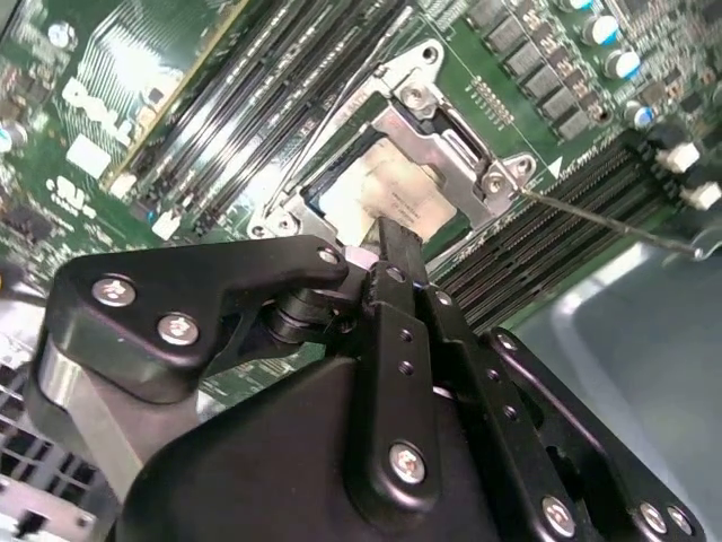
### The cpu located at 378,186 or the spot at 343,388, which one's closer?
the spot at 343,388

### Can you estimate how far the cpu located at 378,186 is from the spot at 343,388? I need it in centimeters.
around 10.3 cm

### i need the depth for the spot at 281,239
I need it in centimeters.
around 11.6 cm

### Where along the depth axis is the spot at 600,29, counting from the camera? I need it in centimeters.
around 14.3 cm

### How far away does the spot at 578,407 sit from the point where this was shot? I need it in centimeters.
around 10.9 cm

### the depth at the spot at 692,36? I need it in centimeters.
around 15.2 cm

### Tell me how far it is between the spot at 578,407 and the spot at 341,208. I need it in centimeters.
around 10.6 cm

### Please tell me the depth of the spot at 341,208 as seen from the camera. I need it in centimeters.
around 17.5 cm

